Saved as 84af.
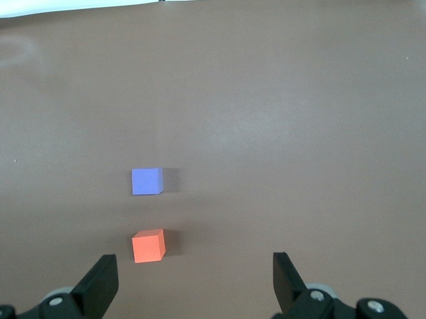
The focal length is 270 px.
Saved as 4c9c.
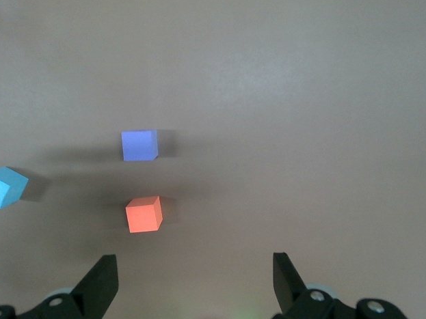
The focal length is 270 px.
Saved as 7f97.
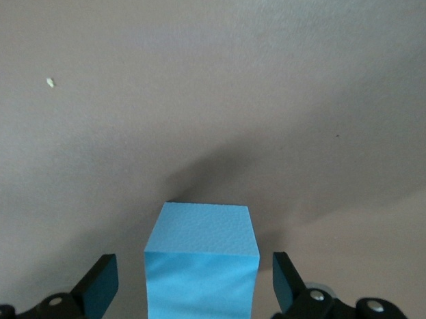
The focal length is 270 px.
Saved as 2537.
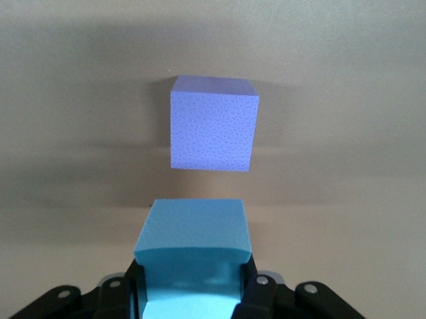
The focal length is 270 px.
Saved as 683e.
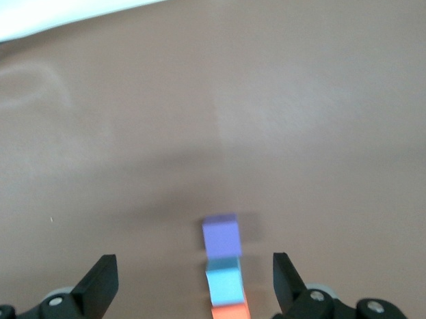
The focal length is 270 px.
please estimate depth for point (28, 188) roughly 53.8 centimeters
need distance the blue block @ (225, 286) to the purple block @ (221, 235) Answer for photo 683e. roughly 9.4 centimeters
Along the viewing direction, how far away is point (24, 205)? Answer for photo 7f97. roughly 18.8 centimeters
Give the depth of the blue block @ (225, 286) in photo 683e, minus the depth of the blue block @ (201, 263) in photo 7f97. 33.6 centimeters
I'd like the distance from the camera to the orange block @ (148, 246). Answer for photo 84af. roughly 61.6 centimeters
